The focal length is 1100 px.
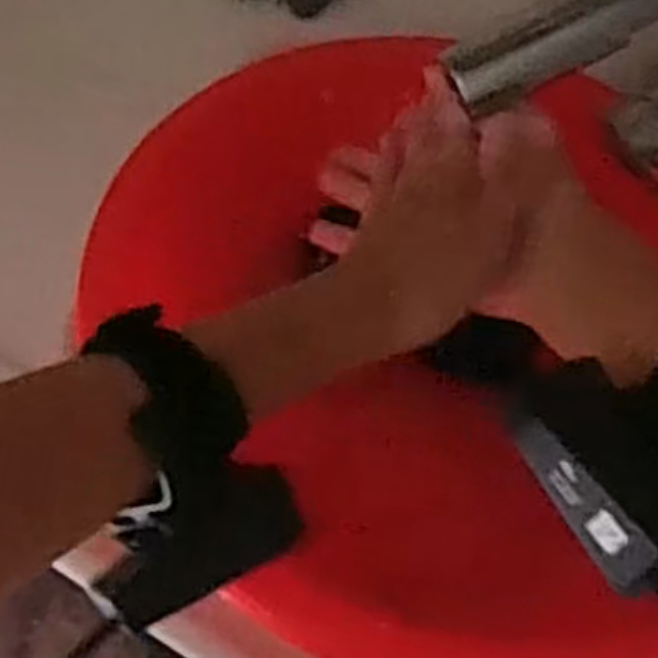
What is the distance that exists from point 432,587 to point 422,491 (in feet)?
0.156

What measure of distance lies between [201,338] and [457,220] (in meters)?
0.103

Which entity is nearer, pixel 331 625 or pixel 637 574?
pixel 637 574

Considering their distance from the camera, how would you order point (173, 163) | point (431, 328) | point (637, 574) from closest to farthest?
point (637, 574), point (431, 328), point (173, 163)

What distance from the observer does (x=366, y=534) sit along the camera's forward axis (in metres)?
0.563

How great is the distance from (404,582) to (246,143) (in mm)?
232

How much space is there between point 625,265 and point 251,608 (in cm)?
26.9

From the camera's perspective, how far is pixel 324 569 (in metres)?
0.562

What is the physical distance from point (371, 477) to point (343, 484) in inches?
0.59

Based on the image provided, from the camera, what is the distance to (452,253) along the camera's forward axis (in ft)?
1.305

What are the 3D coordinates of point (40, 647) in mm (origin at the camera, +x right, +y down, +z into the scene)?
(-325, 357, 1268)

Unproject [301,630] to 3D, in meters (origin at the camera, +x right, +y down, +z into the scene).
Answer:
(-0.014, 0.149, 0.561)

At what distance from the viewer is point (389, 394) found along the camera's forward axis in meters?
0.557

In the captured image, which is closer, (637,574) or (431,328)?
(637,574)

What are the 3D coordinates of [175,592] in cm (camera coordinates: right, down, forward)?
(-5.0, 8.4, 36.2)

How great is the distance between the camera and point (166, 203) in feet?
1.730

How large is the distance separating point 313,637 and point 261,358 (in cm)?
23.8

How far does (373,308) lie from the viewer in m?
0.392

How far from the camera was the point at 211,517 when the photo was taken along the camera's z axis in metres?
0.359

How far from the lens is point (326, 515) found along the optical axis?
0.565 meters

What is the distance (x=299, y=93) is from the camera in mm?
552

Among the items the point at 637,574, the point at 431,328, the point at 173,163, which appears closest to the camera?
the point at 637,574

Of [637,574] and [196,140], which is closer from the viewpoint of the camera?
[637,574]
